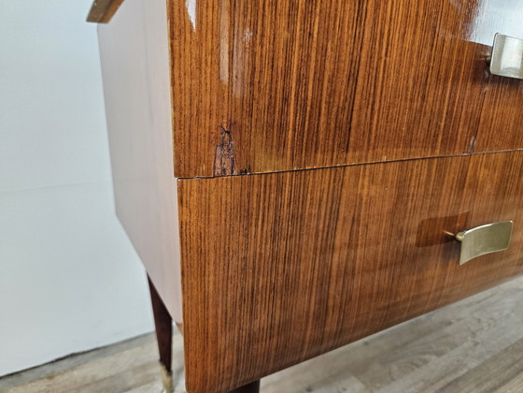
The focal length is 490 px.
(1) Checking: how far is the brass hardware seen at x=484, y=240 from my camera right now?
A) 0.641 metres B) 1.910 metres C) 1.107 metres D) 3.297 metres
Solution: A) 0.641 metres
